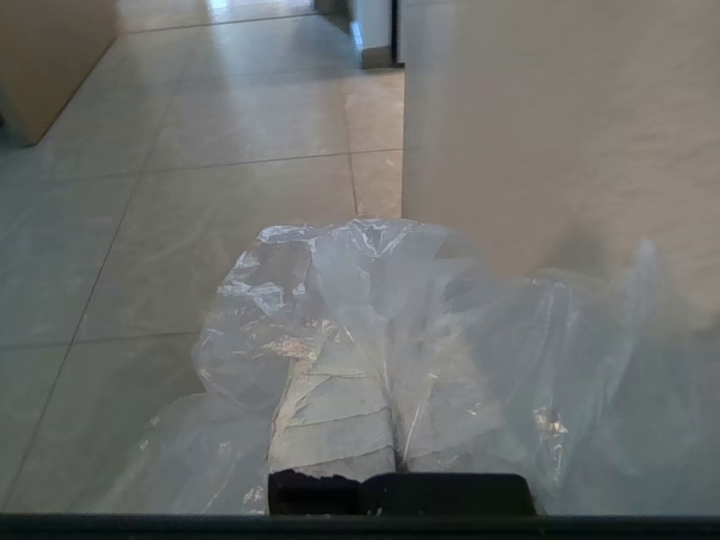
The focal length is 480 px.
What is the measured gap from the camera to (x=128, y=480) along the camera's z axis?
75.2 centimetres

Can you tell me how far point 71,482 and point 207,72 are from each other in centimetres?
158.3

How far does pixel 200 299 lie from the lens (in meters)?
1.023

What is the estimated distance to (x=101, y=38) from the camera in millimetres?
2055

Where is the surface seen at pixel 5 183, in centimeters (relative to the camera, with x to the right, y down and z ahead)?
(-105.2, -25.8, 137.6)

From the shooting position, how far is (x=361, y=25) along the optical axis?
1.733m

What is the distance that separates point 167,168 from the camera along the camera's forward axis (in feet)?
4.573

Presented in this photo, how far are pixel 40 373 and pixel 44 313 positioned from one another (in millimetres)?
167

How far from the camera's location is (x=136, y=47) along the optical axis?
2108 millimetres

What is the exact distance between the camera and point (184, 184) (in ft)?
4.375

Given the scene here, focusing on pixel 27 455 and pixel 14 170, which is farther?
pixel 14 170

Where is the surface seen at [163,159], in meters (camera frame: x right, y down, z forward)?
(-0.592, -0.332, 1.429)

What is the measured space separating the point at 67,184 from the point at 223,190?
18.90 inches

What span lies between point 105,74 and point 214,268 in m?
1.333

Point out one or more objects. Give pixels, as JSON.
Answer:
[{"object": "speckled beige stone counter", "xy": [598, 135]}]

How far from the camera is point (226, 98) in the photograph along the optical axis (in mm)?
1699

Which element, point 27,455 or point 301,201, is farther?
point 301,201
